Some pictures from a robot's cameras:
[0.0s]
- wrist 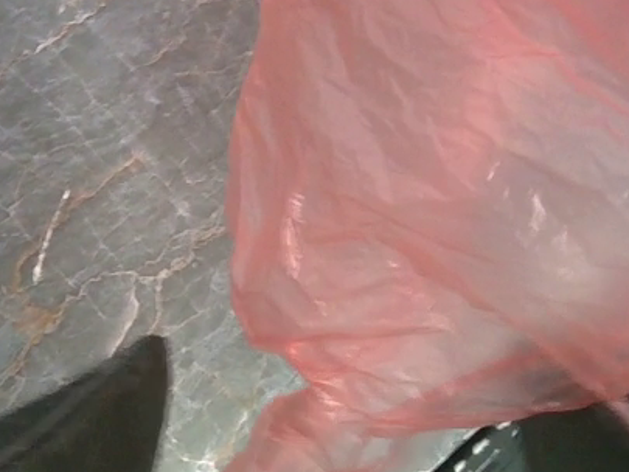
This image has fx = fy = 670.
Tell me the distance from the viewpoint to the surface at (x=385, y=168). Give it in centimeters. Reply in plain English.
11.1 cm.

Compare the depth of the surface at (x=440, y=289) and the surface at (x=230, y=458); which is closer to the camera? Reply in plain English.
It's the surface at (x=440, y=289).

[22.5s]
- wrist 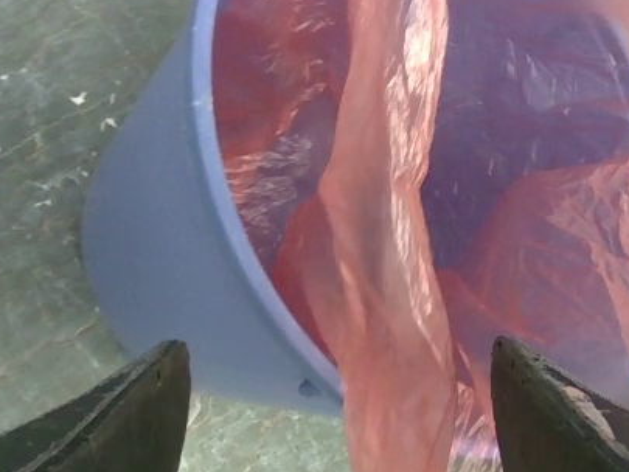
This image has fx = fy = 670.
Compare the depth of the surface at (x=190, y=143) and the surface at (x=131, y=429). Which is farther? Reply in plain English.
It would be the surface at (x=190, y=143).

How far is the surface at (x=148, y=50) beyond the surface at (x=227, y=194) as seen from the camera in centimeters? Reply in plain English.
Roughly 29.8 cm farther from the camera.

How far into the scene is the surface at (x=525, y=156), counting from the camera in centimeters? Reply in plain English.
It's about 34.8 cm away.

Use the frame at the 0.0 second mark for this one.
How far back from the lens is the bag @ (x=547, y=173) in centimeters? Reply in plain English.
I'd estimate 10.2 cm.

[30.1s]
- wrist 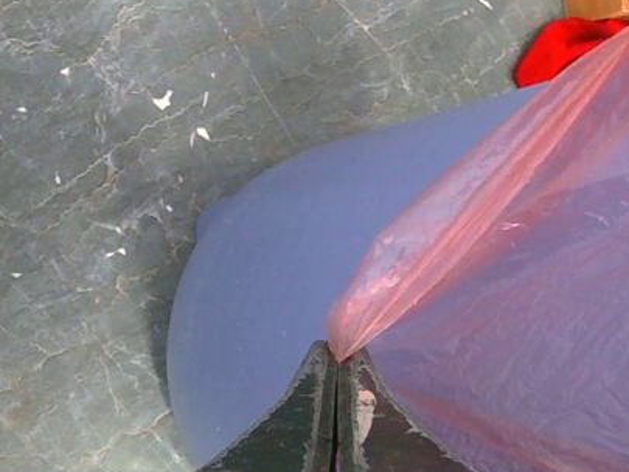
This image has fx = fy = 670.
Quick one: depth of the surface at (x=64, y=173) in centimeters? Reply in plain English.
It's roughly 30.5 cm from the lens.

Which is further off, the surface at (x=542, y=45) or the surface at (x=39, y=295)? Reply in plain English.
It would be the surface at (x=542, y=45).

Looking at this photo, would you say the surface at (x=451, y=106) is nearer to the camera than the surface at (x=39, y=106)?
no

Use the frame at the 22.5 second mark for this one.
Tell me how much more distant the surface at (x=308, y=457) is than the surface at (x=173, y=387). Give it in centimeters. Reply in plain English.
The surface at (x=308, y=457) is 36.1 cm farther back.

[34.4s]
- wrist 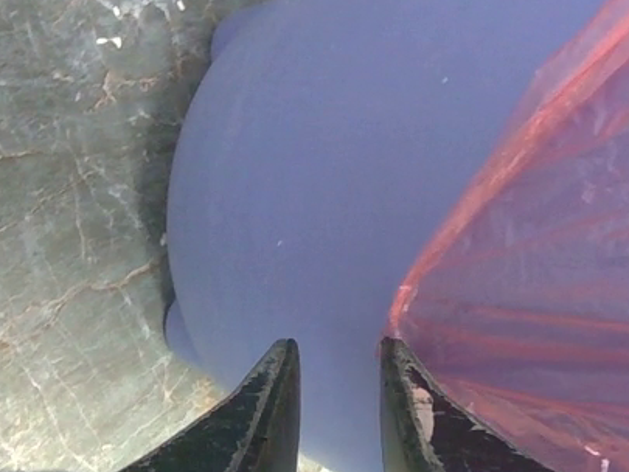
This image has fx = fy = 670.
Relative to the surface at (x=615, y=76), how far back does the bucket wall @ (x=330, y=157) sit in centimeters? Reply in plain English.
4.9 cm.

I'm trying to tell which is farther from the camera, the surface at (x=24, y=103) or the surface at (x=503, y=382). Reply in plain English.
I think the surface at (x=24, y=103).

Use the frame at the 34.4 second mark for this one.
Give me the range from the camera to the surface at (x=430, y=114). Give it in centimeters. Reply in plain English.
Its depth is about 14.6 cm.

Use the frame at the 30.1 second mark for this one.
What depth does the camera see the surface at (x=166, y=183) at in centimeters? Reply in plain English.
About 33.2 cm.

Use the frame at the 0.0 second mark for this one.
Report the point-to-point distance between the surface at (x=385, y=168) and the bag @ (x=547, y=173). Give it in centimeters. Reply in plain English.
Roughly 2.6 cm.

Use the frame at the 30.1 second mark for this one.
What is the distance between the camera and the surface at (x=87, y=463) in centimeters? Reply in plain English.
The camera is 31.0 cm from the surface at (x=87, y=463).

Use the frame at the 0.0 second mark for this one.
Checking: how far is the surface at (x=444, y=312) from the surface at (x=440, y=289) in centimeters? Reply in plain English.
approx 0.4 cm

